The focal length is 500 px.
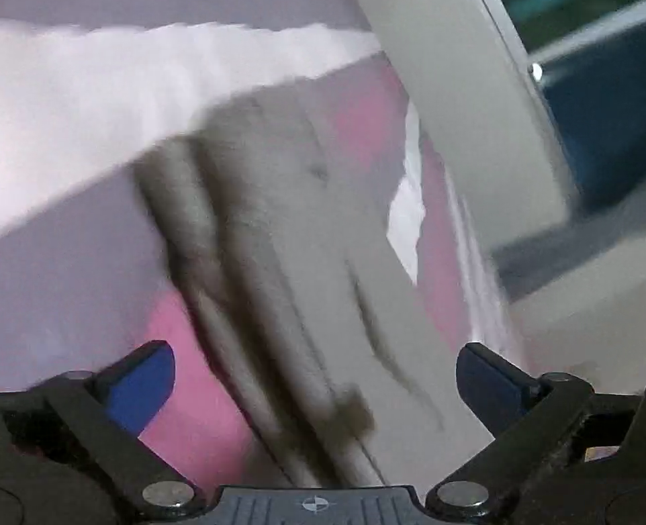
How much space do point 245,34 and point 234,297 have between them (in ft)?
0.89

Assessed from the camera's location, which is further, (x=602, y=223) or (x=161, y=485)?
(x=602, y=223)

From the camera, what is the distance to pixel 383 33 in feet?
6.30

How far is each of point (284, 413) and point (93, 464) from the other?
0.12m

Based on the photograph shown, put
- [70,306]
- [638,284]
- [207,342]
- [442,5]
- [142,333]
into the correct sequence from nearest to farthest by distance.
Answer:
[70,306]
[142,333]
[207,342]
[442,5]
[638,284]

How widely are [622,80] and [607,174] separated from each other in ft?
1.49

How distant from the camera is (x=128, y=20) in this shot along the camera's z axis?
8.60 inches

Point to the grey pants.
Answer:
(275, 247)

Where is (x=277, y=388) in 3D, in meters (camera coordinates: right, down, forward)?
(-0.017, 0.047, 0.184)

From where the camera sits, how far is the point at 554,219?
2192 mm

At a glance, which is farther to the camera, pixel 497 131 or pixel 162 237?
pixel 497 131

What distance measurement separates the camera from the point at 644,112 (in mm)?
1944

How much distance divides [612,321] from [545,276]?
1.561 ft

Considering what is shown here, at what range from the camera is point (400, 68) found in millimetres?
1976

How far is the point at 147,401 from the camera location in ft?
0.39

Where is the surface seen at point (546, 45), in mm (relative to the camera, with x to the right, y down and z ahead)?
(981, -931, 1893)

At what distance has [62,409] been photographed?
82mm

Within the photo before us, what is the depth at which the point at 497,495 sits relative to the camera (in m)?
0.06
